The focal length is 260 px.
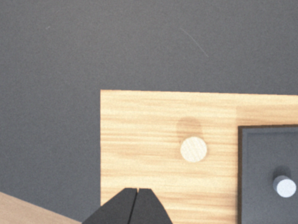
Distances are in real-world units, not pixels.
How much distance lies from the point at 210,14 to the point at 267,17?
0.232 feet

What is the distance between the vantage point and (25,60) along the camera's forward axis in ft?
1.190

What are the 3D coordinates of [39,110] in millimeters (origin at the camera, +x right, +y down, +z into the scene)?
(-152, -1, 369)

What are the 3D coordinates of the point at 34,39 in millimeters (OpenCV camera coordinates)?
(-152, -96, 358)

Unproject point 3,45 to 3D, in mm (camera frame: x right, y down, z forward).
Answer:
(-195, -89, 363)

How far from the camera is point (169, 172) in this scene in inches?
14.21

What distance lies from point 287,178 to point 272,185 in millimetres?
23

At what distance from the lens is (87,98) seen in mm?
361

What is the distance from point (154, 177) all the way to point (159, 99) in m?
0.109

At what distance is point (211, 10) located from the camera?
1.095 feet

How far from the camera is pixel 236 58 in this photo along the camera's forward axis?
33.7 centimetres

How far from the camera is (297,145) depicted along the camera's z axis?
0.338 meters

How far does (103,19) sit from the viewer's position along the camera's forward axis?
0.347 metres

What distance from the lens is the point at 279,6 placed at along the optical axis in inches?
12.83

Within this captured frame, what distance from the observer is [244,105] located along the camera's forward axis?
0.342 meters

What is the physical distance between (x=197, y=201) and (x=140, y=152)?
0.106m
